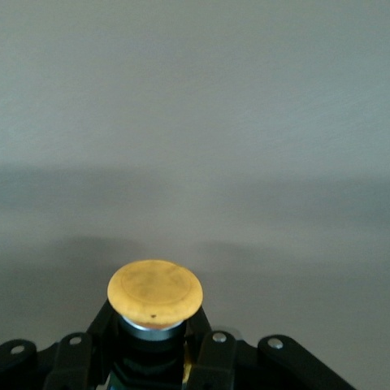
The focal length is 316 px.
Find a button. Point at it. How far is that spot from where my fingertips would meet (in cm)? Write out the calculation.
Where the fingertips would meet: pixel (153, 310), depth ≈ 16.4 cm
Button: pixel (155, 294), depth ≈ 11.9 cm
Ahead = object depth − fingertip depth = 11.9 − 16.4 = -4.5 cm
Right of the fingertips ≈ 0.4 cm
Down from the fingertips ≈ -2.2 cm
Straight-line distance = √(ahead² + right² + down²) = √((-4.5)² + 0.4² + (-2.2)²) = 5.0 cm
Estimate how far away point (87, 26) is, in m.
0.206
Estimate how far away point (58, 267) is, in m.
0.226
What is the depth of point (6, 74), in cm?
21.0
